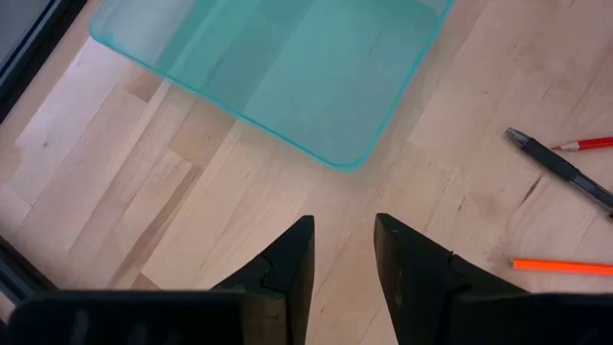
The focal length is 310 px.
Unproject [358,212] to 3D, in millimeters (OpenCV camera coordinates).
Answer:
(40, 30, 252)

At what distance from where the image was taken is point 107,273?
0.924 ft

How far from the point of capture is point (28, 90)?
0.34m

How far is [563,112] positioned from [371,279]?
0.648 ft

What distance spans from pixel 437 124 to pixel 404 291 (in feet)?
0.68

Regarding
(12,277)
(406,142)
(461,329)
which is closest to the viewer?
(461,329)

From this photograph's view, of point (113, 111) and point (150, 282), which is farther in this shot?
point (113, 111)

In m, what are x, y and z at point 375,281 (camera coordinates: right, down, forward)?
(0.052, 0.082, 0.239)

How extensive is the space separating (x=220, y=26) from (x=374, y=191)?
0.22 meters

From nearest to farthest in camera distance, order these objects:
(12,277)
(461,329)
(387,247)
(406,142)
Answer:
1. (461,329)
2. (387,247)
3. (406,142)
4. (12,277)

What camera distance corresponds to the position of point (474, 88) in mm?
254

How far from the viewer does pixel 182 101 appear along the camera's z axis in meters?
0.30

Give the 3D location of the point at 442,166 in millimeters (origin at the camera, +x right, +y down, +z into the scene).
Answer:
(107, -7, 247)

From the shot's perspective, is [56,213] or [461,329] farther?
[56,213]

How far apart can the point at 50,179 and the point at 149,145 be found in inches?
4.55

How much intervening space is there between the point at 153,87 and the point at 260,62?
0.11 m

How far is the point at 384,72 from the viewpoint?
0.27 metres

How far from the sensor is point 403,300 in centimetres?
7.8

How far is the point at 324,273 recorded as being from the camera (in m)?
0.25

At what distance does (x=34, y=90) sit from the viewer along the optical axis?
13.30 inches

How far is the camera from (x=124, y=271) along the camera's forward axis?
27.9 centimetres

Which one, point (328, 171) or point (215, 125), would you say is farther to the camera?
point (215, 125)

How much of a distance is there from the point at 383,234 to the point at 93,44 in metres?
0.39
